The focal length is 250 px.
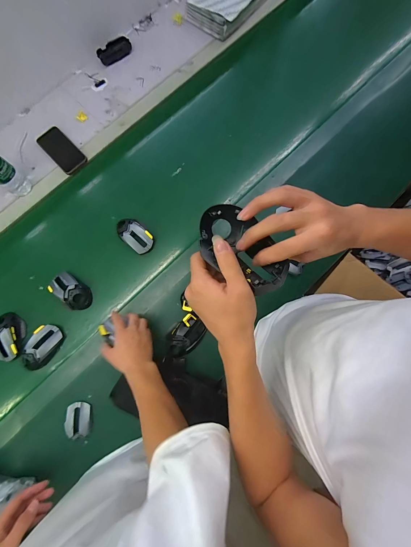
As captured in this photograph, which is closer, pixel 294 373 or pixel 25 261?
pixel 294 373

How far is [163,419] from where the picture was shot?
0.376 metres

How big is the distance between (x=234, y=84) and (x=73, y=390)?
115.1 centimetres

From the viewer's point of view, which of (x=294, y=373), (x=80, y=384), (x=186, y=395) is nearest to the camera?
(x=294, y=373)

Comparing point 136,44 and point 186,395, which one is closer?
point 186,395

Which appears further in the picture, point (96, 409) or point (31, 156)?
point (31, 156)

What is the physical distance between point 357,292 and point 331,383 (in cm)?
47.6

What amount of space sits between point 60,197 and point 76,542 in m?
0.760

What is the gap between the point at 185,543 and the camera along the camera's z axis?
215 mm

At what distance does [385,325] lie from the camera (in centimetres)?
28.4

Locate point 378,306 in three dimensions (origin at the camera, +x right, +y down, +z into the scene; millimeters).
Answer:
(227, 44, 321)

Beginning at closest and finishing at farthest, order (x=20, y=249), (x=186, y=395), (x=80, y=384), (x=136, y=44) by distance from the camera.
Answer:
1. (x=186, y=395)
2. (x=80, y=384)
3. (x=20, y=249)
4. (x=136, y=44)

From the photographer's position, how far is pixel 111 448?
57.6 centimetres

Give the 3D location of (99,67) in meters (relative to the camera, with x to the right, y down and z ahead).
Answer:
(-0.330, -0.640, 0.761)

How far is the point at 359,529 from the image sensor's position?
17.2 cm

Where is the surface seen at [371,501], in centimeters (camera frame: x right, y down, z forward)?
(11.8, 16.3, 17.5)

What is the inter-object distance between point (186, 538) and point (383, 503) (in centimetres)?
16.7

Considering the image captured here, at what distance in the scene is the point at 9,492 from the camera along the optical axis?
0.501 metres

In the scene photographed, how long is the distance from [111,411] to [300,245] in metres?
0.591

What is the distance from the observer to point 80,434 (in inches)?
22.52

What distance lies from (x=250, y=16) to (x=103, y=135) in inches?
23.89

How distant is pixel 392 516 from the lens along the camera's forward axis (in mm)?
160

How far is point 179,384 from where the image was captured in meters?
0.560
